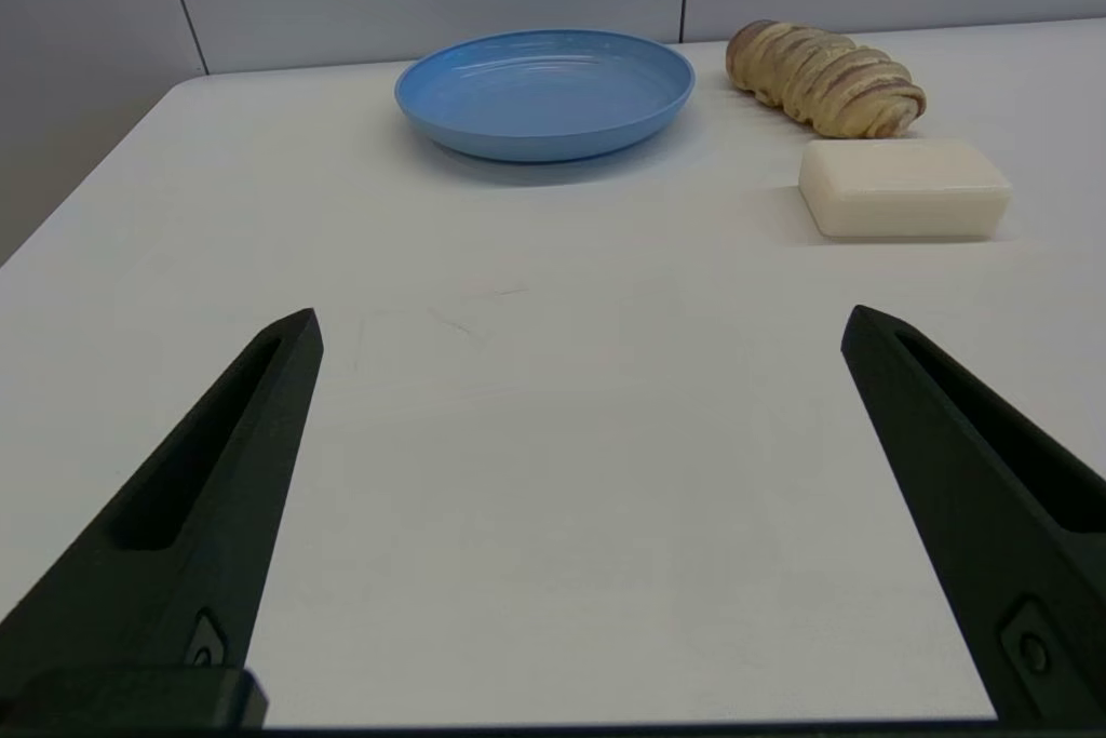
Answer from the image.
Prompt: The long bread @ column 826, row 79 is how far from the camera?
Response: Close to 425 mm.

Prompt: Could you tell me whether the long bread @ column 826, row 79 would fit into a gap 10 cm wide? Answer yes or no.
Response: Yes.

